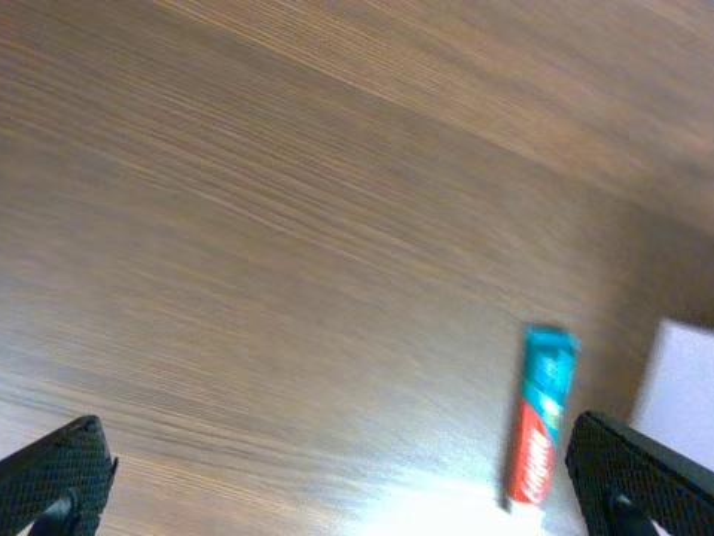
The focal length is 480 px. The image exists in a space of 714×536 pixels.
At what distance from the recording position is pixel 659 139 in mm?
346

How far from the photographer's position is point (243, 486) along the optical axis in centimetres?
33.3

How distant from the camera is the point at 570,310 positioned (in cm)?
35.2

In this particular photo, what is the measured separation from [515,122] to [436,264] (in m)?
0.110

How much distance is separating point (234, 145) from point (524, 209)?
0.659 ft

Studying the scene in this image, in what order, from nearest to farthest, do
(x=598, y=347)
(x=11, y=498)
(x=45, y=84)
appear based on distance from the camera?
(x=11, y=498) → (x=45, y=84) → (x=598, y=347)

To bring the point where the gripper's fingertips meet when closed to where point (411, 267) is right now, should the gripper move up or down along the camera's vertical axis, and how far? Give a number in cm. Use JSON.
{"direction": "up", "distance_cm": 3.4}

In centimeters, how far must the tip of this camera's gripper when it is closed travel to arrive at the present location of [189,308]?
24.4

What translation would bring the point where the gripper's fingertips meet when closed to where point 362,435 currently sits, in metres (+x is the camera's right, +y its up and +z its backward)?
(0.007, -0.084, -0.246)

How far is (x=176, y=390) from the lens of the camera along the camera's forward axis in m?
0.319

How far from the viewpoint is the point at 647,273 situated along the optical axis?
356 millimetres

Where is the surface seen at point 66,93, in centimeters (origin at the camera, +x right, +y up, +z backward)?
(-17.9, 10.7, -29.0)

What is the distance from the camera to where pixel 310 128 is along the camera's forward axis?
31.3 centimetres

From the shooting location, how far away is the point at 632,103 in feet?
1.118

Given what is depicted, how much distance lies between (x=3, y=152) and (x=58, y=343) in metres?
0.123

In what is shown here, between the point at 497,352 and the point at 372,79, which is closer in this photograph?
the point at 372,79

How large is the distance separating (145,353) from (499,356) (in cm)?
24.4

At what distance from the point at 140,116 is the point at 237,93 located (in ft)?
0.203

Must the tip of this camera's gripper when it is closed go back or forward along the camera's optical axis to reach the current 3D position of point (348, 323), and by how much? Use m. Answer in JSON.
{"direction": "forward", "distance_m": 0.235}

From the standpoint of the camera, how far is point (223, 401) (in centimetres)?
32.5

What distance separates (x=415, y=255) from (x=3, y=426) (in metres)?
0.294

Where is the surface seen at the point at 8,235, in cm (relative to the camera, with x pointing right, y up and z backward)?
(-21.8, 2.0, -29.4)

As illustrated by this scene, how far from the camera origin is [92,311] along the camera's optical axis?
0.306 meters

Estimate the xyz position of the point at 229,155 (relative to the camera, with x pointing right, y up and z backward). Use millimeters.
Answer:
(-82, 72, -308)

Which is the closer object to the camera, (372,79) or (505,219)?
(372,79)

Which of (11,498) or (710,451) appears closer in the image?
(11,498)

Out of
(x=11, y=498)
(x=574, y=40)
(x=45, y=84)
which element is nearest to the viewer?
(x=11, y=498)
